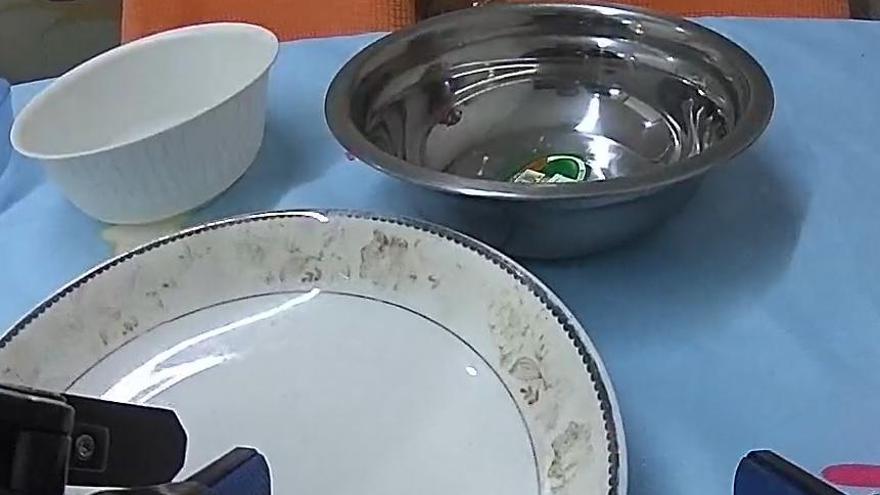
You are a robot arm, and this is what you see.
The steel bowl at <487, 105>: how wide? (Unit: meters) approx. 0.129 meters
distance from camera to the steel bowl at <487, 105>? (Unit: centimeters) approx. 28.5 centimeters
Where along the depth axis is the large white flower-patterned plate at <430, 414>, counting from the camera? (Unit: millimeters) approx. 188 millimeters
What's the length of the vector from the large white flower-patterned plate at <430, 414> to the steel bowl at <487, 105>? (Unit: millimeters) approx. 138 millimeters
